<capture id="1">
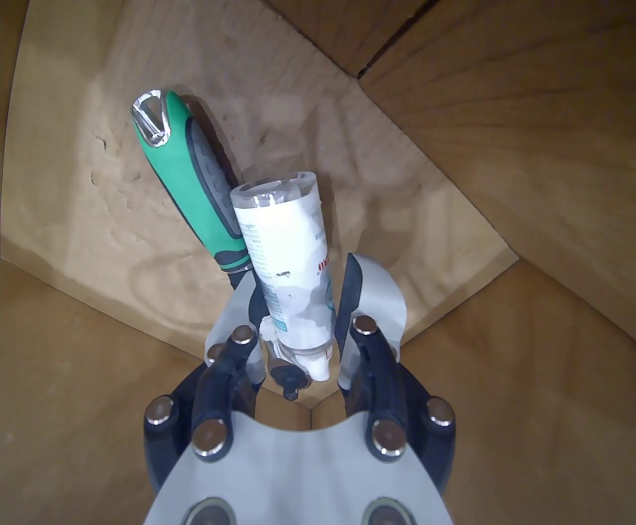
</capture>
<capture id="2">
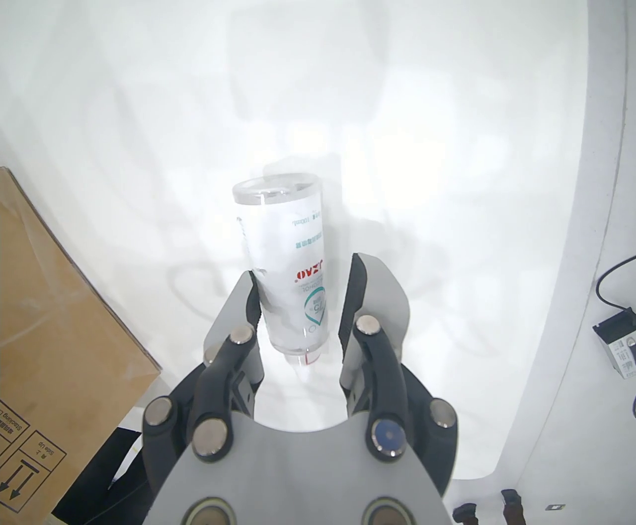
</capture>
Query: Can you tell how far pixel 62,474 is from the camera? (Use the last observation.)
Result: 17.6 centimetres
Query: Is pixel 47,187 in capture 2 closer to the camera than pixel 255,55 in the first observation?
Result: nope
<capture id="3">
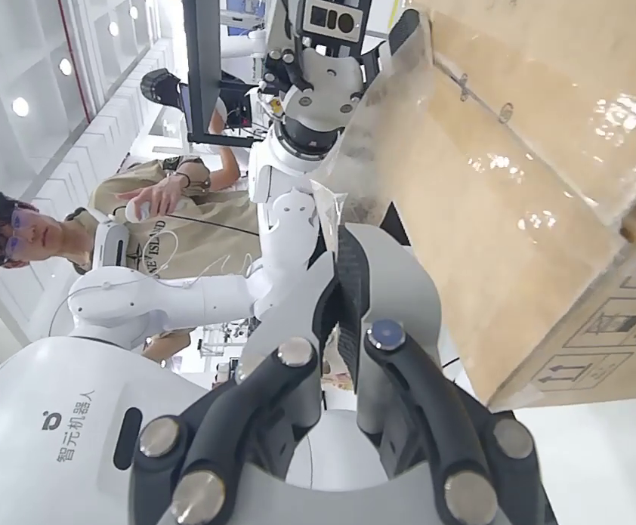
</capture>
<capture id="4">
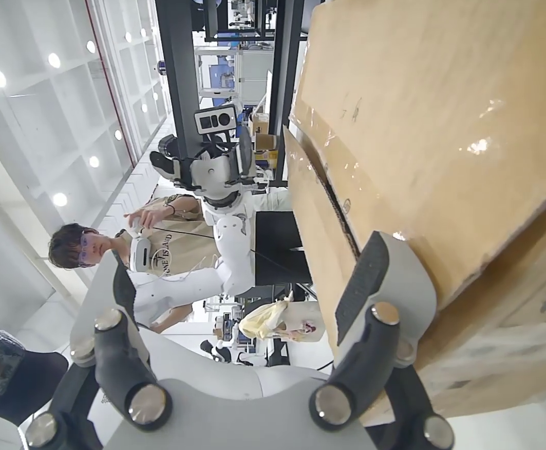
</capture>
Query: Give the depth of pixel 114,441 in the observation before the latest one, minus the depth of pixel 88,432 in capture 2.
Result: 22.0 centimetres
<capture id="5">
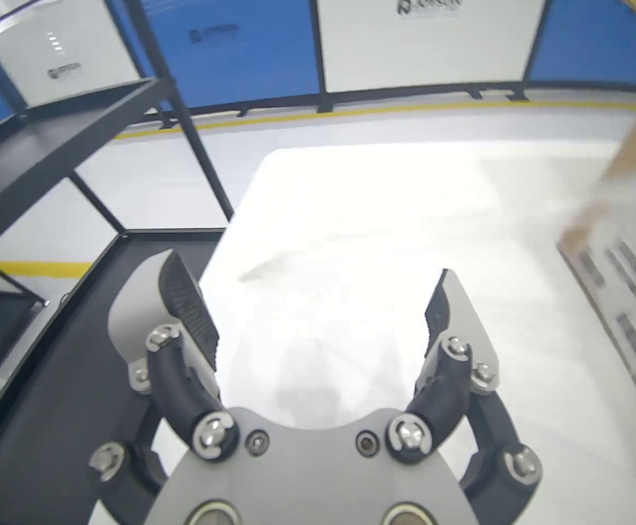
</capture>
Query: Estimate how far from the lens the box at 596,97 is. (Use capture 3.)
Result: 12.0 centimetres
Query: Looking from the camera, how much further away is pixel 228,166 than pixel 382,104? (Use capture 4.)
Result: 23.1 centimetres
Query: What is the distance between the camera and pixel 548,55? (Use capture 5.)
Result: 166.3 centimetres
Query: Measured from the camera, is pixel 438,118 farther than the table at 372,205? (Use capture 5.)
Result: yep
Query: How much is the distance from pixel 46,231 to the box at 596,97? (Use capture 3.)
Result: 122.5 centimetres
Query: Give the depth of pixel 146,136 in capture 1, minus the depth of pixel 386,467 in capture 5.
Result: 4.4 centimetres
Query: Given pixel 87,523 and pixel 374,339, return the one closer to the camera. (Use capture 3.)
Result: pixel 374,339
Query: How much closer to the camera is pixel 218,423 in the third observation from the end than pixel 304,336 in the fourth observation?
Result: 135.1 centimetres
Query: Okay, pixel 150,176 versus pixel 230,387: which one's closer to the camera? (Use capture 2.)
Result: pixel 230,387
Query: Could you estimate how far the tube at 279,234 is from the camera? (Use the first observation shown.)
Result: 10.3 centimetres
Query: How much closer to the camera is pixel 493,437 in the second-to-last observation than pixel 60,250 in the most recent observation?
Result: 108.3 centimetres
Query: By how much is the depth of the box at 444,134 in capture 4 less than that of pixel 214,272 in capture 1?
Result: 7.6 centimetres
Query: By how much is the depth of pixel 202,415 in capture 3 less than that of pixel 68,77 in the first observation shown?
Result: 2.2 centimetres
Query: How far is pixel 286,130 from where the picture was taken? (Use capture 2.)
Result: 11.7 centimetres
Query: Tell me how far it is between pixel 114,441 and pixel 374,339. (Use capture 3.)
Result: 44.6 centimetres
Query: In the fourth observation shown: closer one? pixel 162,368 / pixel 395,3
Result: pixel 395,3
